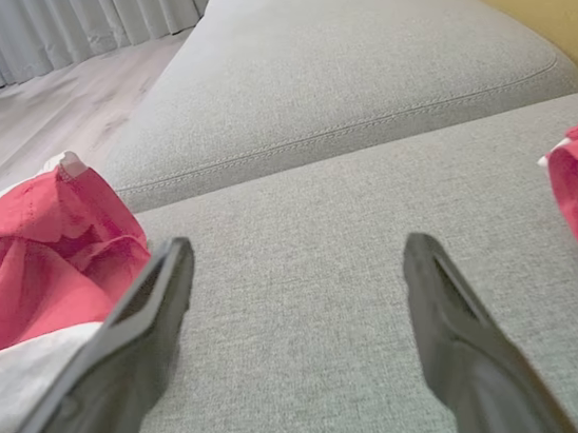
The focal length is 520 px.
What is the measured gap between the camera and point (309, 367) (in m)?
0.20

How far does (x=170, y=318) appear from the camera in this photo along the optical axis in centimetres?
8.9

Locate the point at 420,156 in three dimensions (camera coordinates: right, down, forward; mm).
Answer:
(84, -38, 331)

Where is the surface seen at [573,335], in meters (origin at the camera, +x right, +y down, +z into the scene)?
(0.098, 0.041, 0.178)

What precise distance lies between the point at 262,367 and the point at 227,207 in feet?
0.51

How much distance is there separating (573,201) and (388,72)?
38.4cm

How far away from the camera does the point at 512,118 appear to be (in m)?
0.36

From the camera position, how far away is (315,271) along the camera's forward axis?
24.8 centimetres

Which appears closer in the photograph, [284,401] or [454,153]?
[284,401]

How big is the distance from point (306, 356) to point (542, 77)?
16.85 inches

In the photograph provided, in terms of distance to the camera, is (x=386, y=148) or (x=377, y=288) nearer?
(x=377, y=288)

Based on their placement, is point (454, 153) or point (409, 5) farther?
point (409, 5)

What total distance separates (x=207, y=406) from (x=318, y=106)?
1.275 ft

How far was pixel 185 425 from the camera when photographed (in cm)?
19.1

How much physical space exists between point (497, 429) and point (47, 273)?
232mm

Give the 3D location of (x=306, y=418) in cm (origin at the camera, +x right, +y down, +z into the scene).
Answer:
(0.6, 7.0, 18.0)

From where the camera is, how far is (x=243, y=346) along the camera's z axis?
218 mm

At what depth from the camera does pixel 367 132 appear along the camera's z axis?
501 mm

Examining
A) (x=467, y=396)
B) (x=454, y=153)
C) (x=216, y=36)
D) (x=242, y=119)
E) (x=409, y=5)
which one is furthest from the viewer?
(x=216, y=36)

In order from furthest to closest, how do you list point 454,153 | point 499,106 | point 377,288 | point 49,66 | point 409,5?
point 49,66, point 409,5, point 499,106, point 454,153, point 377,288

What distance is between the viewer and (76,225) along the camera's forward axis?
264 millimetres

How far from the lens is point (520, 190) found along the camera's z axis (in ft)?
0.85

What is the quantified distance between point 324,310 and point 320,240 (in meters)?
0.05
